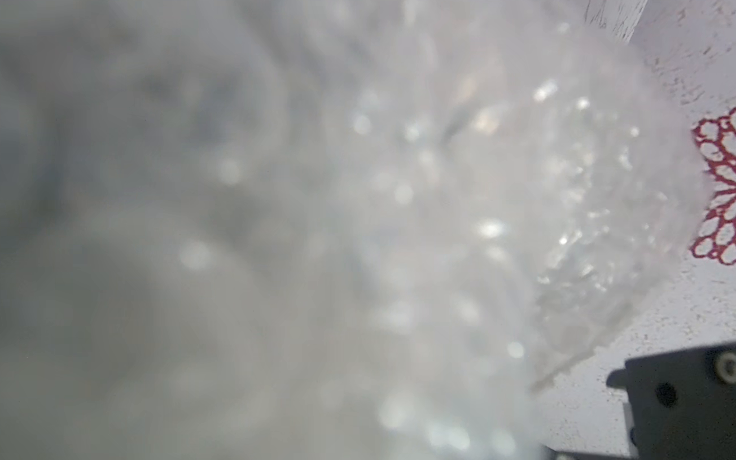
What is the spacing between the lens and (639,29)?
539mm

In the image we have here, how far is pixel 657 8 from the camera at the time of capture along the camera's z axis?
0.53 metres

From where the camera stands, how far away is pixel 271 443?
0.190 feet

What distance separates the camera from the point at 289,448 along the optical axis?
0.196 ft
